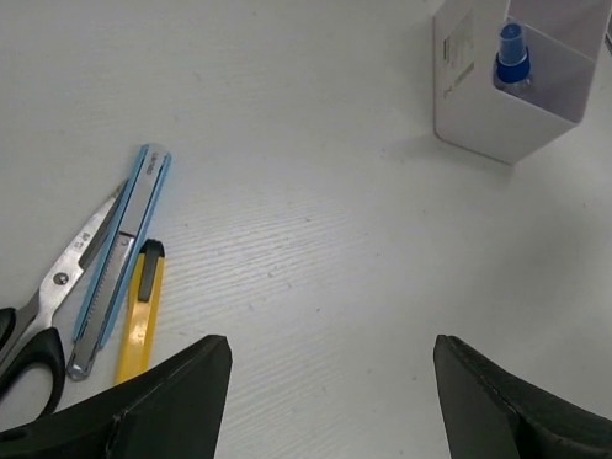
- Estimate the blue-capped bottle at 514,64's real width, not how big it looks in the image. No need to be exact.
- About 23 mm.
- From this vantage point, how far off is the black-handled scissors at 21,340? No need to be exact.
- About 239 mm.
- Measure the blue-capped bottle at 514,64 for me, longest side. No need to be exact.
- About 50 mm.
